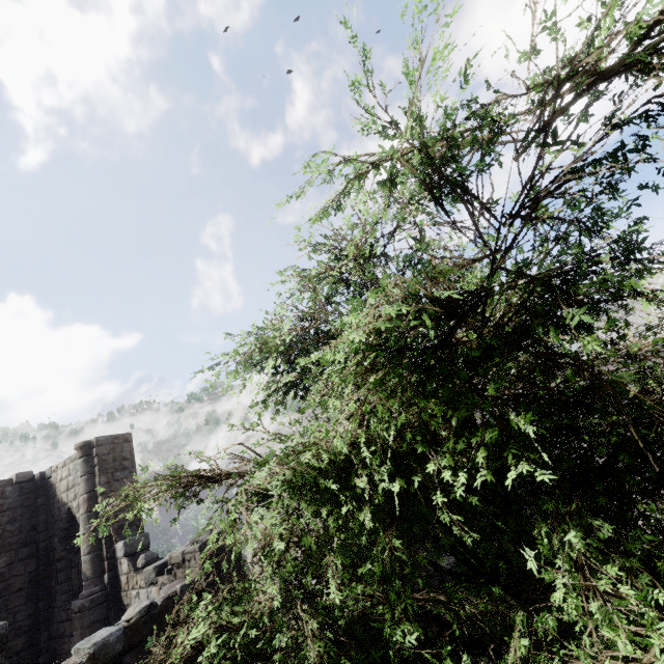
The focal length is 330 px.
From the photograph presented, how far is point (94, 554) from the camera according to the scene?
10.8 meters

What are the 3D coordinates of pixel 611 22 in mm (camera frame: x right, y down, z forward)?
(1019, -1129, 1210)

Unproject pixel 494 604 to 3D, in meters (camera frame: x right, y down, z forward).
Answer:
(2.47, 4.15, 5.05)

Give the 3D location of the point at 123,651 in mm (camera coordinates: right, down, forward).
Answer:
(-4281, 6565, 6832)

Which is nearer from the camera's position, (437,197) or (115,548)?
(437,197)

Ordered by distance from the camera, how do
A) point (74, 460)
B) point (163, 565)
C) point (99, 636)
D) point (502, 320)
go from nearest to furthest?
point (502, 320), point (99, 636), point (163, 565), point (74, 460)

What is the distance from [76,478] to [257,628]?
39.0 feet

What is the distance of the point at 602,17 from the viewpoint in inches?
50.7

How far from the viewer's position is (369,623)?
4.43 m

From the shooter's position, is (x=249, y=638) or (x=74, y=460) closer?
(x=249, y=638)

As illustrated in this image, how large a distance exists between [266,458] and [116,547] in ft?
37.7

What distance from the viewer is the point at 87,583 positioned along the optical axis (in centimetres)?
1048

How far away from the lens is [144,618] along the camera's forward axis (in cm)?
734

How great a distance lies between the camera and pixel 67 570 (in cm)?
1255

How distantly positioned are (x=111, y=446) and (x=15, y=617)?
22.5 feet

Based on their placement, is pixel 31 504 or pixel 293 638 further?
pixel 31 504

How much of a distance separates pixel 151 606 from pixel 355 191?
996 centimetres

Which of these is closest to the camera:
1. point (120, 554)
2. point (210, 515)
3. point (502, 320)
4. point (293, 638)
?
point (502, 320)

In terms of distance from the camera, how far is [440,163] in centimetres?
161

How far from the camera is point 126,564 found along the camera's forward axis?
34.4ft

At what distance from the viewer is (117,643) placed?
267 inches

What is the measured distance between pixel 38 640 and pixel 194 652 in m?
13.1

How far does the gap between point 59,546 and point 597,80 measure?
1864 cm
